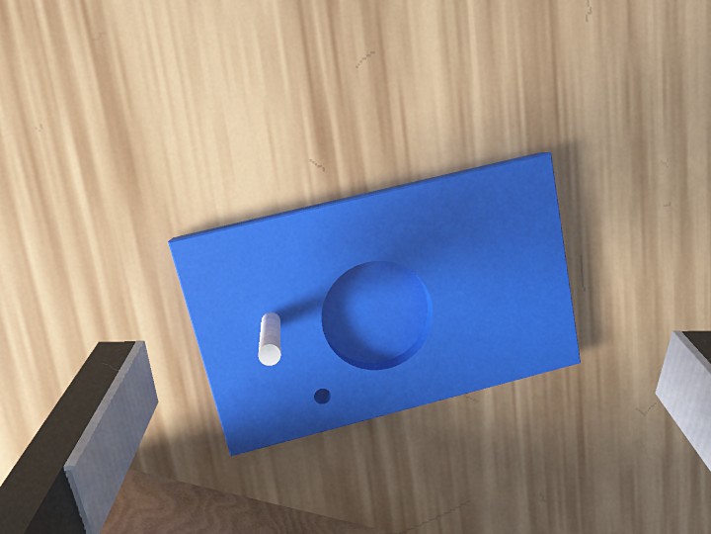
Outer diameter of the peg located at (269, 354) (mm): 5
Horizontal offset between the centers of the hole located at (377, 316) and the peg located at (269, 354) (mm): 32
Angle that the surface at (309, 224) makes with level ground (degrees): 0
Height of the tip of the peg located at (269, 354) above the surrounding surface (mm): 29
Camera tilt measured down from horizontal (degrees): 77
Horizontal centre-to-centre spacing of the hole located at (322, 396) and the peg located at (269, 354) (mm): 28
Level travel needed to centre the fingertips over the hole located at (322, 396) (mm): 31
